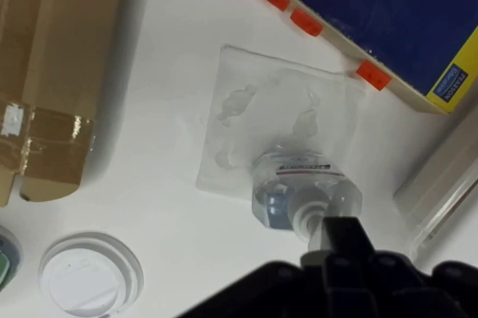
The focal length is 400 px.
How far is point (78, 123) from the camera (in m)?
0.295
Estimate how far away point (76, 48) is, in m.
0.276
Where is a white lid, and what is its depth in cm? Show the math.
Position in the image: (90, 270)
Edges: (55, 244), (127, 307)
Size in pixels = √((127 - 55)² + (307 - 244)²) = 96 px
Real size ≈ 8.5 cm
Depth = focal length · real size / size in pixels = 400 · 8.5 / 96 = 35.4 cm
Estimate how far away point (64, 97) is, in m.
0.284
